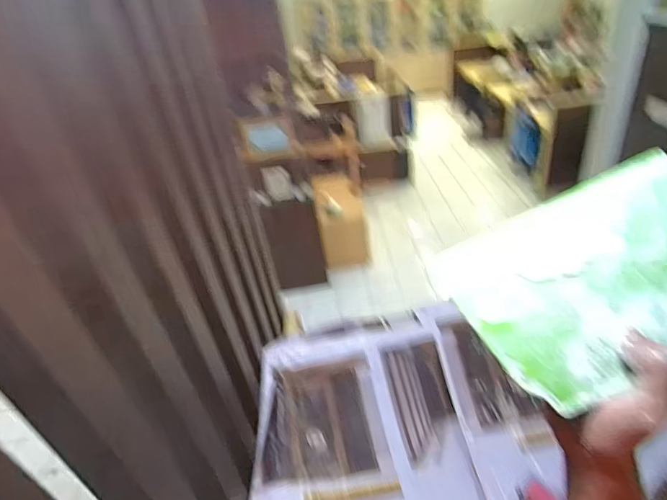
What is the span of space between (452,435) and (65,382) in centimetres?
163.2

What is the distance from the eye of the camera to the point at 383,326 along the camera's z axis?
2.79 metres

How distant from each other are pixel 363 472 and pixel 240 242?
115.7 centimetres

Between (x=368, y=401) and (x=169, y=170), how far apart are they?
1349mm

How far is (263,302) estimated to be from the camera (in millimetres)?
2367

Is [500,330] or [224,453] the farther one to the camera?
[224,453]

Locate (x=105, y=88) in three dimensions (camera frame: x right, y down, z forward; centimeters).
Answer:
(-50.6, -36.0, 101.1)

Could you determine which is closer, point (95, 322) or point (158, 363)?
point (95, 322)

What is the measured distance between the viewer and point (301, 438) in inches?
70.62

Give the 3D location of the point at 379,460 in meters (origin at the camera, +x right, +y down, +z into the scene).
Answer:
(0.205, 0.921, 1.860)

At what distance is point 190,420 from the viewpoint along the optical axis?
46.26 inches

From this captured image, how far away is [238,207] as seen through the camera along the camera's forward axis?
6.871 feet

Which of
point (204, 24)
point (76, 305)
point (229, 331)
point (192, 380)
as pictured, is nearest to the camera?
point (76, 305)

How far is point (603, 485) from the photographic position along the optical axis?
0.955 ft

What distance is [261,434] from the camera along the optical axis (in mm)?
1771

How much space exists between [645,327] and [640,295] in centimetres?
2.1

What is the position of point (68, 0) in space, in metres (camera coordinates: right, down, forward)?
(-0.539, -0.512, 0.934)

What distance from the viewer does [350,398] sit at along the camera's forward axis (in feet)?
6.60

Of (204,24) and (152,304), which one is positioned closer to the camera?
(152,304)

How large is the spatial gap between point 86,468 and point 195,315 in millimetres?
518

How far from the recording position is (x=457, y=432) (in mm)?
1878

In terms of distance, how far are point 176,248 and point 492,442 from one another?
1.53 metres

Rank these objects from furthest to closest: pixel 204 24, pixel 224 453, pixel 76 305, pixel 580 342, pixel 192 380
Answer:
pixel 204 24 > pixel 224 453 > pixel 192 380 > pixel 76 305 > pixel 580 342
